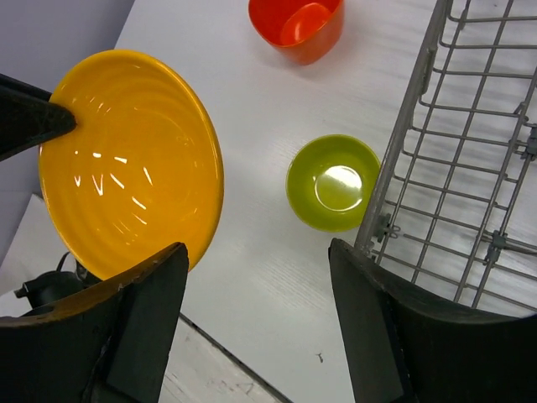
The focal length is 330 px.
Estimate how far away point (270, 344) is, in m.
0.443
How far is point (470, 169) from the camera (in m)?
0.354
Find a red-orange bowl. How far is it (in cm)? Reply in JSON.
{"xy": [296, 25], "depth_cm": 46.0}
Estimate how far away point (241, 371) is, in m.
0.455
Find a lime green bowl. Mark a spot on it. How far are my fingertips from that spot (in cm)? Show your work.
Where the fingertips would meet: pixel (258, 246), depth ≈ 14.9 cm
Lime green bowl: pixel (334, 182), depth ≈ 42.1 cm
Forward = object depth − fingertip depth = 42.1 − 14.9 = 27.2 cm
Right of the fingertips ≈ 8.6 cm
Down from the fingertips ≈ -4.6 cm
Distance = √(forward² + right² + down²) = √(27.2² + 8.6² + (-4.6)²) = 28.9 cm
